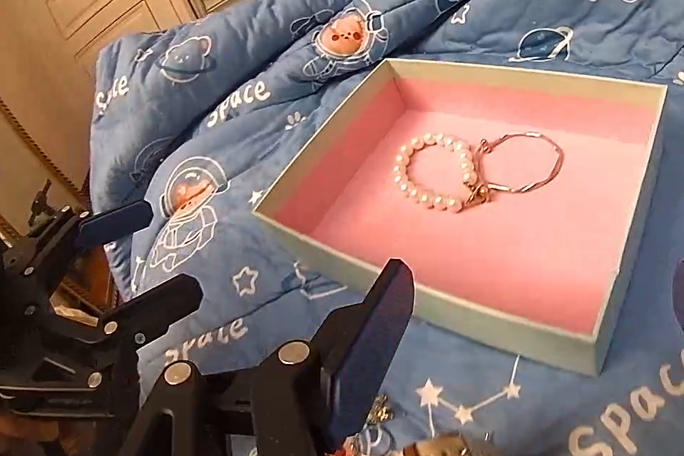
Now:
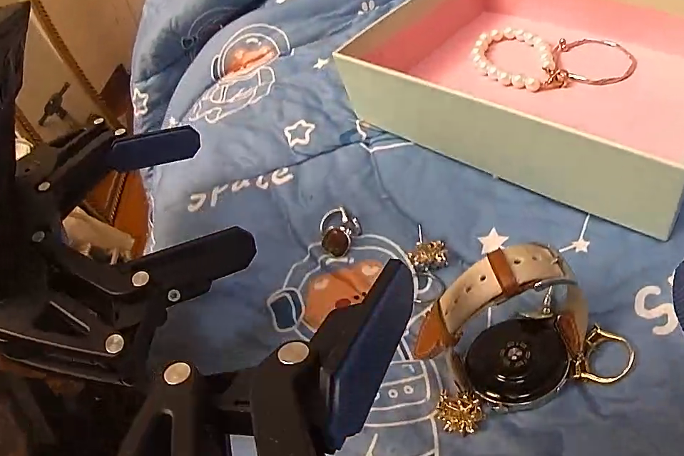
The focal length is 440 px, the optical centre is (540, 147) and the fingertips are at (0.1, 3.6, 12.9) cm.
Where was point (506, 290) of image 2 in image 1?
out of view
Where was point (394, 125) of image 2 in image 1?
[325, 273]
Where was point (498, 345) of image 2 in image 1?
out of view
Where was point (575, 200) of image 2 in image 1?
[501, 346]
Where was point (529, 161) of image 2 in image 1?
[449, 318]
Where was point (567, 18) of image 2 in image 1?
[487, 112]
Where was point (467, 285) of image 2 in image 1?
out of view
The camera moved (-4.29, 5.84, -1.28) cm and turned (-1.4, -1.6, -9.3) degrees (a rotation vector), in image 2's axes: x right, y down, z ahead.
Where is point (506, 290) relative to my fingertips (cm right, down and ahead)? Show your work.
In image 1: out of view, so can't triangulate
Depth by eye ~ 12.5 cm
Right of the camera = (x - centre x) * depth / focal length = (506 - 540) * 12.5 / 440 = -1.0 cm
Down from the camera = (y - centre y) * depth / focal length = (290 - 147) * 12.5 / 440 = 4.1 cm
Offset = (right, down, depth) - fingertips = (-1.0, 4.1, 12.5) - (0.1, 3.6, 12.9) = (-1.1, 0.5, -0.4) cm
If I closed now, would that point be between the fingertips? yes
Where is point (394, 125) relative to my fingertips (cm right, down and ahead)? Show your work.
In image 1: (325, 273)
Lens distortion: too large to triangulate
Depth by eye ~ 23.9 cm
Right of the camera ~ -8.3 cm
Down from the camera ~ -1.2 cm
Offset = (right, down, depth) - fingertips = (-8.3, -1.2, 23.9) - (0.1, 3.6, 12.9) = (-8.4, -4.8, 11.0) cm
If I closed now, would that point be between the fingertips? no
